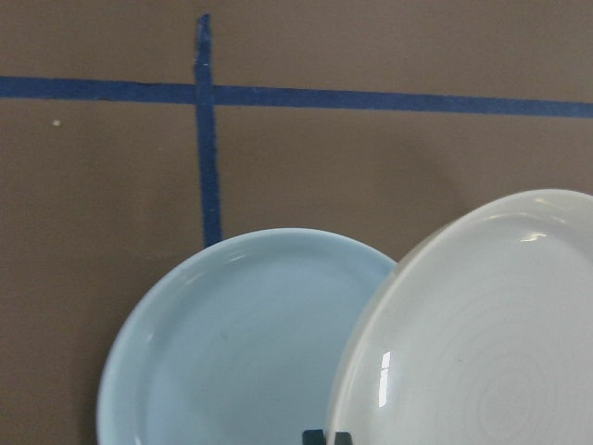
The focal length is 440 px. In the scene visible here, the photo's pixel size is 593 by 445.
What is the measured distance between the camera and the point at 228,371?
21.0 centimetres

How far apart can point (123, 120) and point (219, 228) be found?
6.8cm

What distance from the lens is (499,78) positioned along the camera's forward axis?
0.251 m

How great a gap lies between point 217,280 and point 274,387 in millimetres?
61

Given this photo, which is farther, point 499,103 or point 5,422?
point 499,103

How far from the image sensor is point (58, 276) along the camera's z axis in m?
0.204

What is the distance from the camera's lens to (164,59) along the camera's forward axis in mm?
210

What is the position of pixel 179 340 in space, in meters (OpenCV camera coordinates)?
(-0.054, 0.051, 0.204)

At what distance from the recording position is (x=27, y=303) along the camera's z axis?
0.202 meters

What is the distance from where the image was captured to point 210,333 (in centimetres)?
20.7

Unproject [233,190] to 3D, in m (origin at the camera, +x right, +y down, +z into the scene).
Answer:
(-0.032, -0.020, 0.220)

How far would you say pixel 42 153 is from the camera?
0.201 meters

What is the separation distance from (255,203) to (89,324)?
0.098 m

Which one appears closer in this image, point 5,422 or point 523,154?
point 5,422

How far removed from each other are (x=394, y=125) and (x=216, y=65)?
0.099m

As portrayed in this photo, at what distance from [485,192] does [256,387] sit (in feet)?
0.556

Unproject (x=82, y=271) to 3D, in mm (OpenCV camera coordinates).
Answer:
(-101, 19, 206)

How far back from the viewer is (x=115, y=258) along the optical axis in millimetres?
209

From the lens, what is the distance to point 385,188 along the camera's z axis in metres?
0.239

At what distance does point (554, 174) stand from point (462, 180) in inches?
2.53
